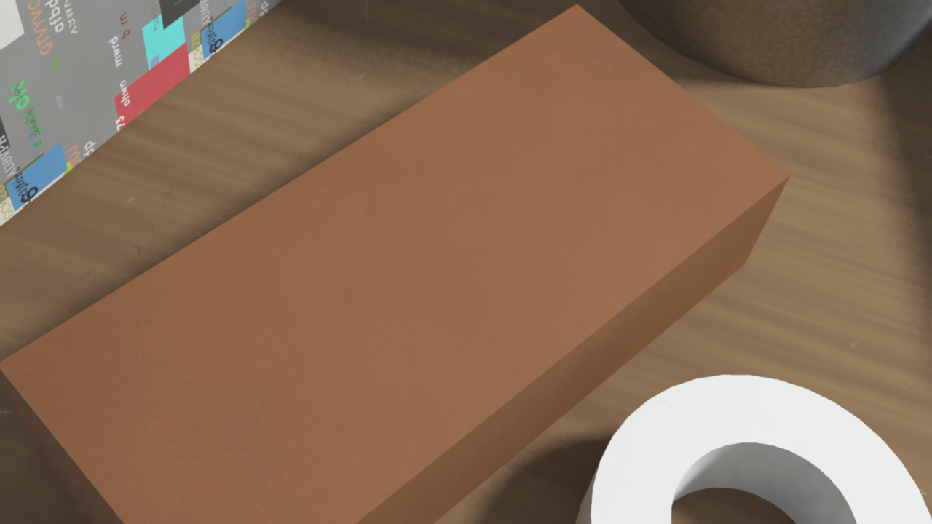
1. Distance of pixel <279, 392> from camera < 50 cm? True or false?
true
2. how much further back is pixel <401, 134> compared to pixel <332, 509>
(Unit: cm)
Just about 4.3 cm.
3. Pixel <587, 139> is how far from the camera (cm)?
Close to 23.0 cm.
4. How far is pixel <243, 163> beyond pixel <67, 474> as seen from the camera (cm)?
Looks like 5.8 cm.
